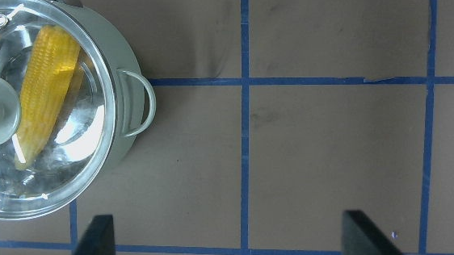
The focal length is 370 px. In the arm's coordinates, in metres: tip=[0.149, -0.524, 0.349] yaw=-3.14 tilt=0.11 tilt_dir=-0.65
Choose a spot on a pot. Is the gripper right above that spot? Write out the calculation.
Pot: at (124, 123)
Where the gripper would land: (230, 118)
Error right in the picture ≈ -0.112 m
Error up in the picture ≈ 0.008 m
Picture right, in the arm's axes = (cos(yaw), sin(yaw)) = (cos(-3.14), sin(-3.14)) = (-1.000, -0.002)
Picture up, in the arm's axes = (-sin(yaw), cos(yaw)) = (0.002, -1.000)
Move = error right × picture right + error up × picture up = -0.112 × (-1.000, -0.002) + 0.008 × (0.002, -1.000) = (0.112, -0.008) m
Goal = tip + move = (0.149, -0.524) + (0.112, -0.008) = (0.261, -0.532) m
Length of the move = √(0.112² + (-0.008)²) = 0.112 m
Lined up (within 0.02 m)? 0.112 ≥ 0.02, so no
